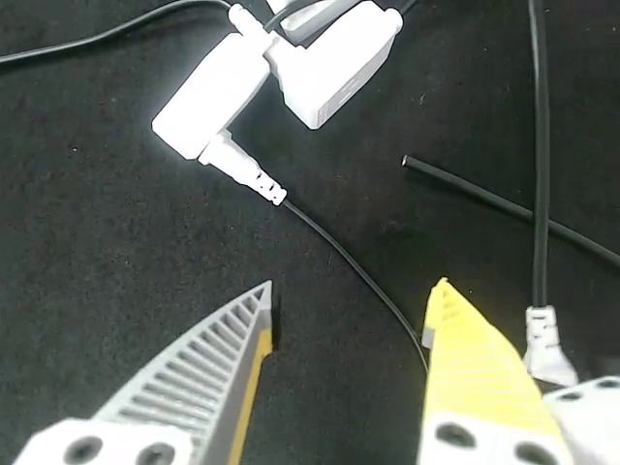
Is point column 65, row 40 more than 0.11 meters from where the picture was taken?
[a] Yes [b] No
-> a
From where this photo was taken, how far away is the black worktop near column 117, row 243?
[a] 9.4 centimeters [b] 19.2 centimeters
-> b
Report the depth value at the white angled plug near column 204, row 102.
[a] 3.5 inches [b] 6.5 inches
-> b
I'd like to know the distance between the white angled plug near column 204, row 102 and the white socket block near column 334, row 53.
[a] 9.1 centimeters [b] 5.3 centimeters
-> b
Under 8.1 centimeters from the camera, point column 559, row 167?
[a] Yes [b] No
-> b
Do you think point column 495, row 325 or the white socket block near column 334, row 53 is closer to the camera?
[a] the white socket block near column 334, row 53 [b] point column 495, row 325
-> a
